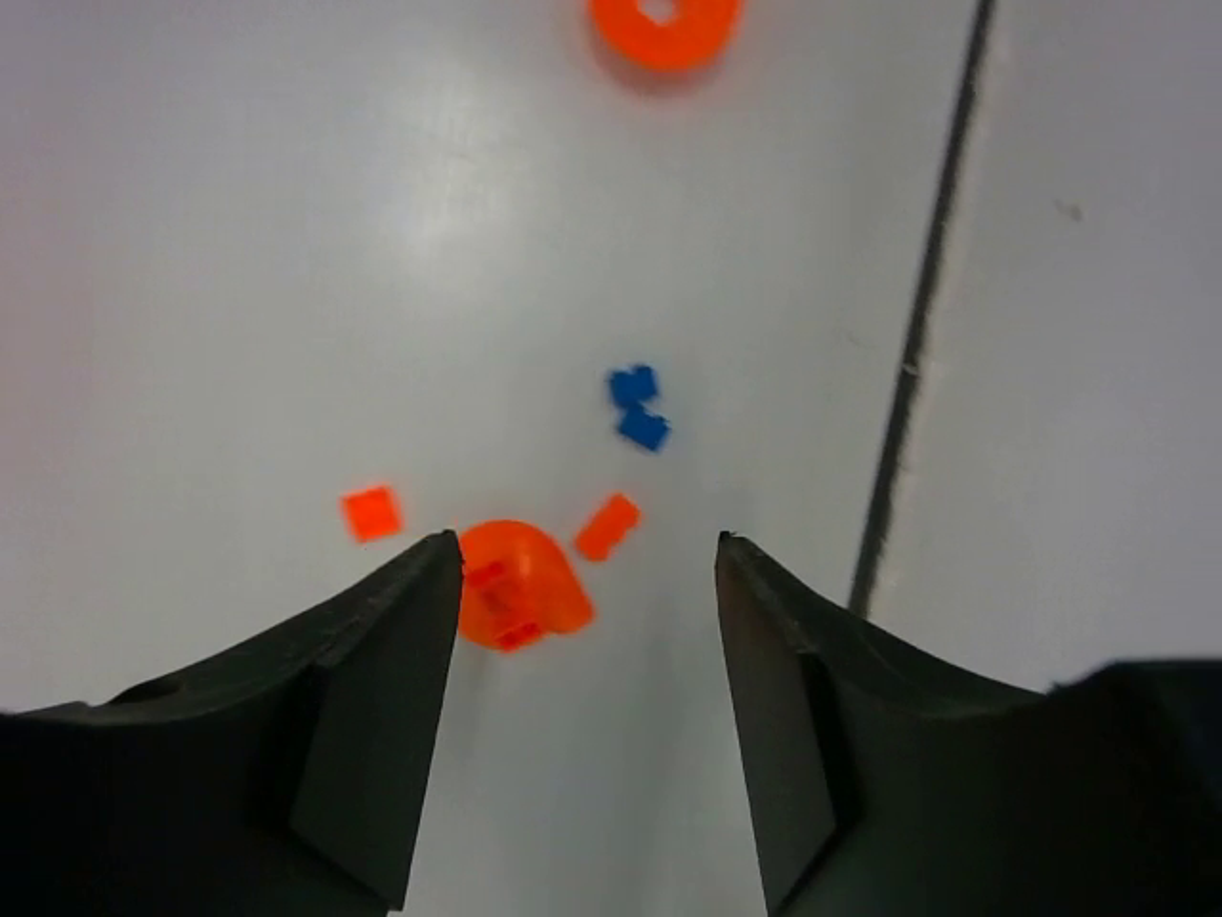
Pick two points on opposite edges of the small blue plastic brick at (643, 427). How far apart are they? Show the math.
True size ≈ 1.6 cm
Edges: (622, 417), (665, 438)
Size in pixels = √((665 - 622)² + (438 - 417)²) = 48 px
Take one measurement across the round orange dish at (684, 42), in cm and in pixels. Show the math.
True size ≈ 3.7 cm
Edges: (604, 36), (730, 36)
Size in pixels = 730 - 604 = 126 px
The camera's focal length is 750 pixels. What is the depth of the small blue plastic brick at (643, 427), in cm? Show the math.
Distance = focal length × true size / size in pixels = 750 × 1.6 / 48 = 25.0 cm
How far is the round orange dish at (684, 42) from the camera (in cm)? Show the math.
Distance = focal length × true size / size in pixels = 750 × 3.7 / 126 = 22.0 cm
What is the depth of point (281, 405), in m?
0.241
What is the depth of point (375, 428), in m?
0.246
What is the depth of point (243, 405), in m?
0.239
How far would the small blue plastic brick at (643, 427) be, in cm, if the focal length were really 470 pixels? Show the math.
Distance = focal length × true size / size in pixels = 470 × 1.6 / 48 = 15.7 cm
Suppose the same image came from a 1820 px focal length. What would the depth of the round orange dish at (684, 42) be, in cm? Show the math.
Distance = focal length × true size / size in pixels = 1820 × 3.7 / 126 = 53.4 cm
